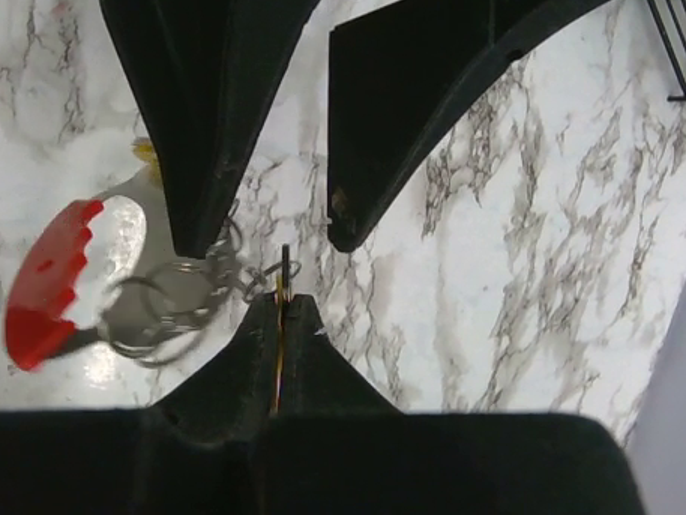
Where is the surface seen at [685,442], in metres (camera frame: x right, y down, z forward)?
(0.338, 0.182, 0.605)

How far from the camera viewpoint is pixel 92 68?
1.103ft

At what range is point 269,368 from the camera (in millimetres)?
96

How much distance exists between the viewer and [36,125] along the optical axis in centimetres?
33.1

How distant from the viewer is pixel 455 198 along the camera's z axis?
472 mm

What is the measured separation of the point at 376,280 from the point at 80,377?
221 millimetres

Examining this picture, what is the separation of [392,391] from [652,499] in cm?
33.3

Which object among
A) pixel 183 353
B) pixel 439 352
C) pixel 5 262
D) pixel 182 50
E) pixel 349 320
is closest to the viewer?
pixel 182 50

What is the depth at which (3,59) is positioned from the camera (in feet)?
1.04

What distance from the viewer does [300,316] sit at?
0.13m

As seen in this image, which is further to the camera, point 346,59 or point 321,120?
point 321,120

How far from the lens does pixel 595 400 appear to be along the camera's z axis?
0.60 m

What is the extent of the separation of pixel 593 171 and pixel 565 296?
0.378 feet

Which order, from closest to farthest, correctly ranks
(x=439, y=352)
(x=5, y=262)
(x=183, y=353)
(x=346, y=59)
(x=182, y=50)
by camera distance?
1. (x=182, y=50)
2. (x=346, y=59)
3. (x=5, y=262)
4. (x=183, y=353)
5. (x=439, y=352)

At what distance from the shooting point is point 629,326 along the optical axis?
0.60 m

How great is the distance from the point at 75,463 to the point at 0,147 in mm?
354

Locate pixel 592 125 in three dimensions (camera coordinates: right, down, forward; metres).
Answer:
(0.215, -0.114, 0.513)

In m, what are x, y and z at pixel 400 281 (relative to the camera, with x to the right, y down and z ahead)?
(0.044, 0.018, 0.469)

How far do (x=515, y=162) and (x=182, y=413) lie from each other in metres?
0.45

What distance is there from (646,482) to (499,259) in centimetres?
31.9

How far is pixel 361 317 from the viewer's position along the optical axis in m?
0.46

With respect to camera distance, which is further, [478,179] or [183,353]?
[478,179]

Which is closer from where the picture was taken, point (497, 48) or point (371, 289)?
point (497, 48)
